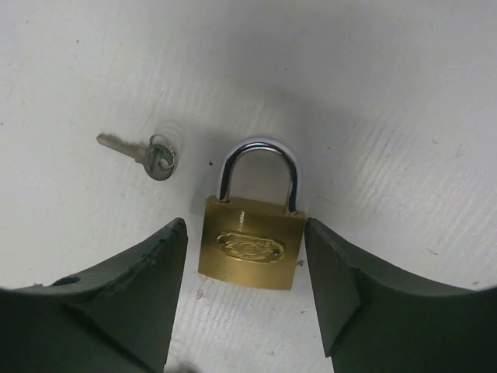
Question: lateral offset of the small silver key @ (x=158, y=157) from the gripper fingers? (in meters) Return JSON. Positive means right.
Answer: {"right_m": -0.045}

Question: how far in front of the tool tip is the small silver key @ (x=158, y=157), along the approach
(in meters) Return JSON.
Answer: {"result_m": 0.027}

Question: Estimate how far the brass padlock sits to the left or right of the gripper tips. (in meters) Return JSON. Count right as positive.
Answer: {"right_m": 0.002}

